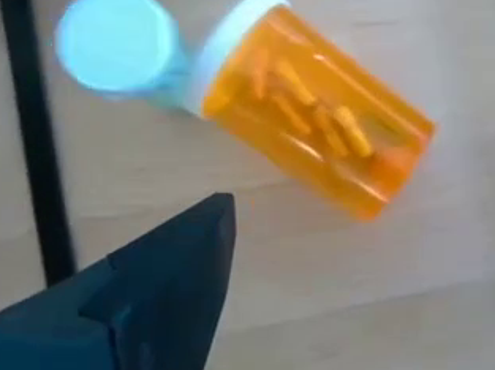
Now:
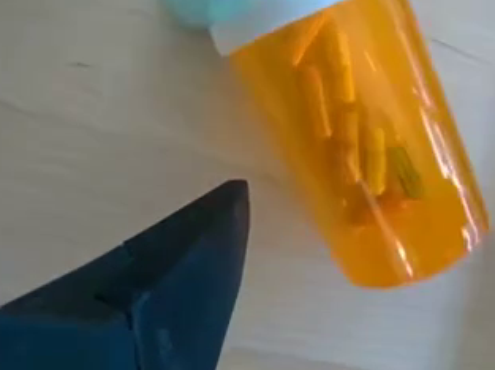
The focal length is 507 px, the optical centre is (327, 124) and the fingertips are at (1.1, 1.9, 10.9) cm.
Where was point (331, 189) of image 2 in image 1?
[316, 171]
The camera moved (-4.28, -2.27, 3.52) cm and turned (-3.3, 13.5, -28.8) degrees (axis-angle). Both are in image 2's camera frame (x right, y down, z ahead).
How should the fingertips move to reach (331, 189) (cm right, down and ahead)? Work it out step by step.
In image 1: (316, 171)
Lens distortion: small
With the camera's turn undone = (316, 171) rotated by (3.3, -13.5, 28.8) degrees = (184, 102)
Shift in x = 184 − 331 = -147 px
Pixels from centre = 184 − 327 = -143 px
Depth = (focal length × move right − pixels from centre × move ahead) / shift = (507 × (-4.28) − (-143) × 3.52) / (-147) = (-2169.96 − (-503.36)) / (-147) = -1666.6 / (-147) = 11.3 cm
Right of the camera = (x − centre x) × depth / focal length = (331 − 327) × 11.3 / 507 = 0.1 cm
Down from the camera = (y − centre y) × depth / focal length = (189 − 124) × 11.3 / 507 = 1.4 cm
From the fingertips = (right, down, depth) − fingertips = (0.1, 1.4, 11.3) − (1.1, 1.9, 10.9) = (-1.0, -0.5, 0.4) cm
Between the fingers? maybe
